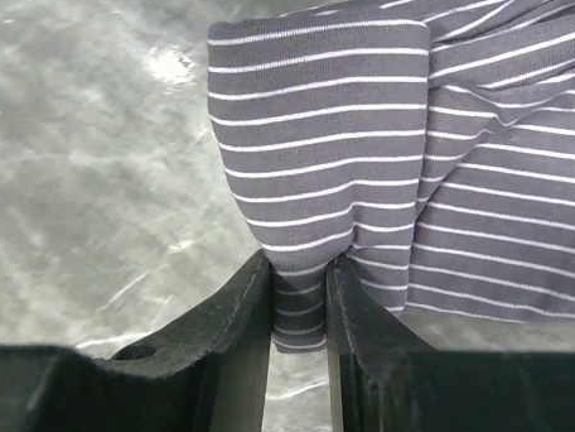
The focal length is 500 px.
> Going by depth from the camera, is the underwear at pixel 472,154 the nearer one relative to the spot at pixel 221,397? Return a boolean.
False
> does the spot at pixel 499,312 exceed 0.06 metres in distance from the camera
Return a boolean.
True
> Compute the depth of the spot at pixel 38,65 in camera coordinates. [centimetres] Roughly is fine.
19
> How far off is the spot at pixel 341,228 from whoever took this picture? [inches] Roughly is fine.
5
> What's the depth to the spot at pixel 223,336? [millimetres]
85
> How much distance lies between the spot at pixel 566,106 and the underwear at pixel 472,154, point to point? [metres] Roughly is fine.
0.03
